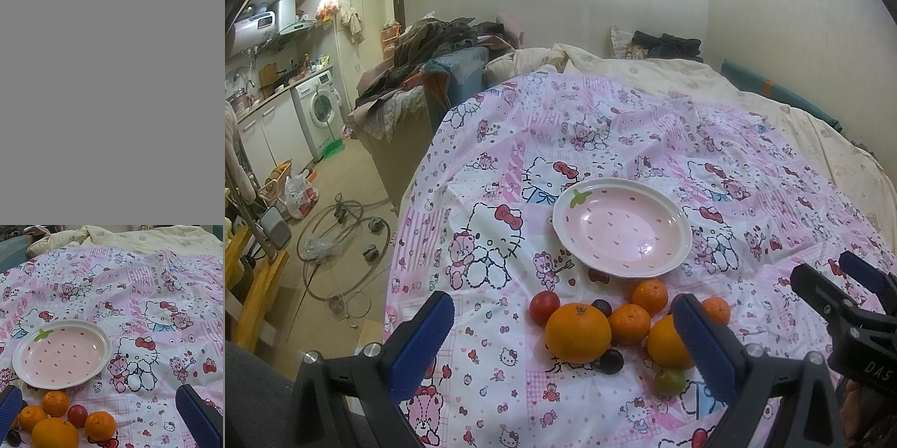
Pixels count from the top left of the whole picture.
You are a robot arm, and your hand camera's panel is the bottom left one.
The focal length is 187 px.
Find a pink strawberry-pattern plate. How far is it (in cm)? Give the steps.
Position in the image: (61, 356)
Endpoints: (13, 366), (111, 343)
Apparent span = √((111 - 13)² + (366 - 343)²) = 101 px
Real span ≈ 19.8 cm
Distance = focal length · real span / apparent span = 187 · 19.8 / 101 = 36.7 cm
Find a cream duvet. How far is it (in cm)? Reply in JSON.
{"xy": [167, 238], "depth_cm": 110.1}
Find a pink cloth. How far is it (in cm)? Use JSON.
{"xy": [196, 344], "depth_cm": 34.2}
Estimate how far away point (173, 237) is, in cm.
109.2
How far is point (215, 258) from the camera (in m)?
0.727
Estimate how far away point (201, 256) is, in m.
0.823
